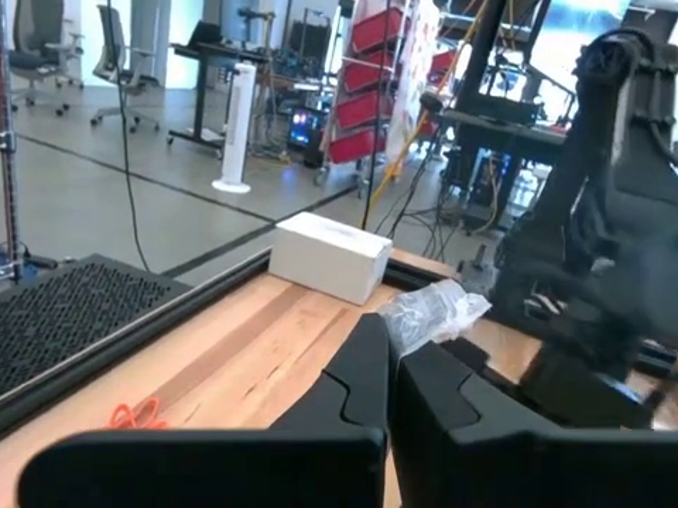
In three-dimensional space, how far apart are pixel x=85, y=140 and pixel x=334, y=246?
3.99 m
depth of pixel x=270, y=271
0.70 m
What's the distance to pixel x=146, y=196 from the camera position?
2.94 m
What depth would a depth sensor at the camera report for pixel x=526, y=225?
0.64 m
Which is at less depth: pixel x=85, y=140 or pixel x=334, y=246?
pixel x=334, y=246
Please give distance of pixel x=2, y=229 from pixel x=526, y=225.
2.40 m
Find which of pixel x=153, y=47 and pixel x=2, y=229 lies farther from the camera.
pixel x=153, y=47
